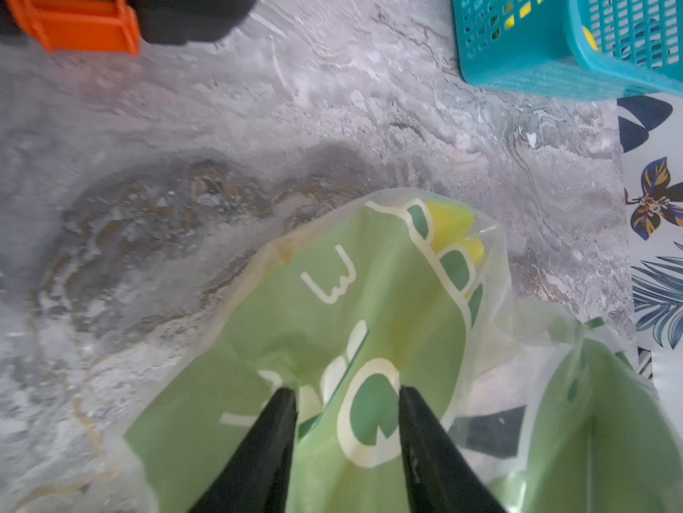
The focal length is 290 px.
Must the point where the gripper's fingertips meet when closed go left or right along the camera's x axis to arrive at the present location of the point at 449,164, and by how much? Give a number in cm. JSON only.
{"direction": "right", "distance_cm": 9.9}

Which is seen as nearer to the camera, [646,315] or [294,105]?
[294,105]

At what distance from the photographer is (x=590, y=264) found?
42.0 centimetres

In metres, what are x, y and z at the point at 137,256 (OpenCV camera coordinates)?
(-0.104, 0.000, 0.149)

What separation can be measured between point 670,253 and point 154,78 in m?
0.79

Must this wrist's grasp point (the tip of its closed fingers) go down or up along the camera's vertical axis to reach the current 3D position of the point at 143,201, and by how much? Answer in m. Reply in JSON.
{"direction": "up", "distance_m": 0.073}

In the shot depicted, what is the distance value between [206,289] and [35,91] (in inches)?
4.41

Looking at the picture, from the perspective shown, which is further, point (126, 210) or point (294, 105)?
point (294, 105)

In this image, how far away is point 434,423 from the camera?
7.7 centimetres

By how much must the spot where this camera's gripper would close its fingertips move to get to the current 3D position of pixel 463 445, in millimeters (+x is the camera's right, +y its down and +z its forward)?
(53, 34, 35)

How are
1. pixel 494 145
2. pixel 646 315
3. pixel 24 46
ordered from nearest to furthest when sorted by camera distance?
pixel 24 46, pixel 494 145, pixel 646 315

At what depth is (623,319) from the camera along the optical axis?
19.20 inches

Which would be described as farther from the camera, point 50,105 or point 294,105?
point 294,105

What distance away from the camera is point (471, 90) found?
27.7 cm

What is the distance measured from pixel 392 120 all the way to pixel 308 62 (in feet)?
0.25

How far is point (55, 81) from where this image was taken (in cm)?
13.1

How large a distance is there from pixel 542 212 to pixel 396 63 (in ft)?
0.85

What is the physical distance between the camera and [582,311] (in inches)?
16.09

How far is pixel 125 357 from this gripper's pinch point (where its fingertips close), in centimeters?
12.2

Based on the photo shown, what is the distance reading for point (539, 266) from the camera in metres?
0.35

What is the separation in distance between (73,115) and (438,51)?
0.887ft

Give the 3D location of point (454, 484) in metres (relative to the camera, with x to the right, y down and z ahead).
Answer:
(0.023, 0.044, 0.060)

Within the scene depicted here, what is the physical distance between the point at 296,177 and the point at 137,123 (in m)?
0.09

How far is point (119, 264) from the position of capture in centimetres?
14.6

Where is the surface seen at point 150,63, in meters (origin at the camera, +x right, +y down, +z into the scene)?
(-0.099, -0.095, 0.148)

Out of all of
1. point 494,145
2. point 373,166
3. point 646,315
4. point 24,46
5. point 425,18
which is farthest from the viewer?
point 646,315

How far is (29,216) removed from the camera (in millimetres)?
130
